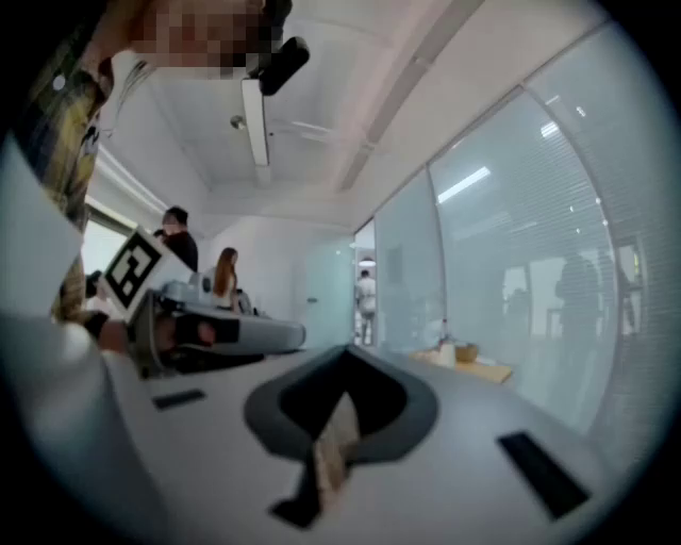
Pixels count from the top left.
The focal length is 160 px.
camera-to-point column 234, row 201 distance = 2.7 metres.
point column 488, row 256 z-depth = 0.8 metres.
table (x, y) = column 475, row 368
